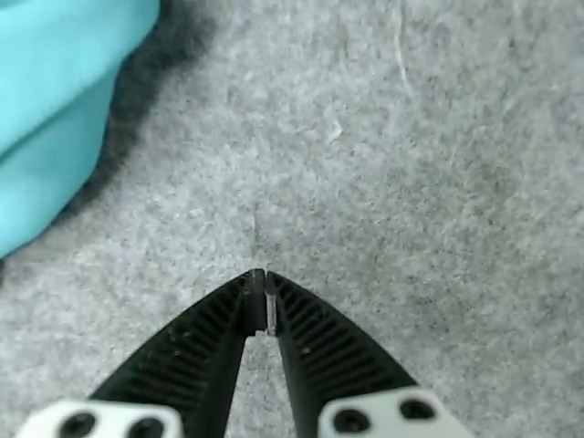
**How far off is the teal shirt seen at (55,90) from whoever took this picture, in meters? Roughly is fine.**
~0.09m

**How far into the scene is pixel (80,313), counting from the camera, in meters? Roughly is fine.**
~0.13m

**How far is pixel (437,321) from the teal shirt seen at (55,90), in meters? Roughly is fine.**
~0.12m

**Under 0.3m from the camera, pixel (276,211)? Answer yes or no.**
yes

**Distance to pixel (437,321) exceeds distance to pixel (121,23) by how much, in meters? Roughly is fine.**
~0.05m

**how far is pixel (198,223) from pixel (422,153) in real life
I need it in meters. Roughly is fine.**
~0.07m

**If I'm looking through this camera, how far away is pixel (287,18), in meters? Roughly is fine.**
~0.12m

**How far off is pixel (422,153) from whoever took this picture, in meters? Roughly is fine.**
~0.13m

